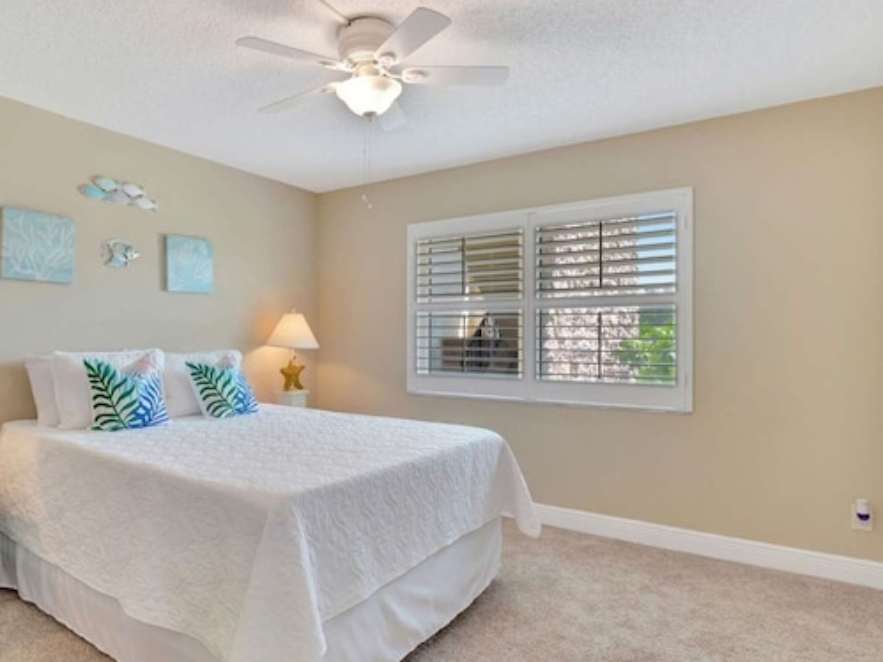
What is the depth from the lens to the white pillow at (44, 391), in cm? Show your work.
Opposite edges: (38, 356), (46, 427)
True span parallel to the image plane ≈ 37.1 cm
Span in pixels = √((46 - 38)² + (427 - 356)²) = 71 px
Focal length ≈ 550 px
Distance from the camera = focal length × true span / span in pixels = 550 × 37.1 / 71 = 287.4 cm
